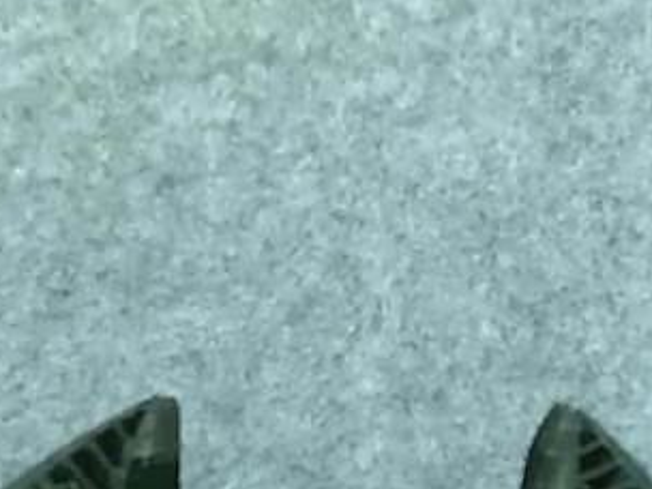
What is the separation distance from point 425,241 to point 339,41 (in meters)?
0.037

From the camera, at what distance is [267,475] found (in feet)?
0.472

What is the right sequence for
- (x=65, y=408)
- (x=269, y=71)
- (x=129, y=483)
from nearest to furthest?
(x=129, y=483), (x=65, y=408), (x=269, y=71)

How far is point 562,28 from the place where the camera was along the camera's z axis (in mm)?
176

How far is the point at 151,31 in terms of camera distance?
157 millimetres

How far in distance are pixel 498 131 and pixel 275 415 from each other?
0.062 meters

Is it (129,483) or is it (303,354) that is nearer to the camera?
(129,483)

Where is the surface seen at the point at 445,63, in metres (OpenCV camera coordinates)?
(0.020, -0.031, 0.168)

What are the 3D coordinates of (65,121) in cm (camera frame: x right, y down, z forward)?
(-4.1, -1.9, 15.0)

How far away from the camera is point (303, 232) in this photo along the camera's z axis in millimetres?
155

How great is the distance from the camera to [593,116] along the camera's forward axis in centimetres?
17.3

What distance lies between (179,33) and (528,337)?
0.076 meters

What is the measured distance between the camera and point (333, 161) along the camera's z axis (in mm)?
159

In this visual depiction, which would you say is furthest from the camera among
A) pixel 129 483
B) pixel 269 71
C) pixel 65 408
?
pixel 269 71

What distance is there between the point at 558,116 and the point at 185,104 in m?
0.065

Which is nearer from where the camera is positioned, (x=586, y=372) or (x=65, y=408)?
(x=65, y=408)

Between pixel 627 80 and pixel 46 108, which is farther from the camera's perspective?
pixel 627 80

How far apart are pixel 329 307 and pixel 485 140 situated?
4.1cm

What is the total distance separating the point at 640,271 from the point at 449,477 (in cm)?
4.9

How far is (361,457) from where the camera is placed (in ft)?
0.486

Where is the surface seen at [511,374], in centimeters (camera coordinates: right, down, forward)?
(2.9, 2.1, 15.7)

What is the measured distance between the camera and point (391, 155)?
6.37 inches

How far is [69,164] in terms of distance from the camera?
0.148 m
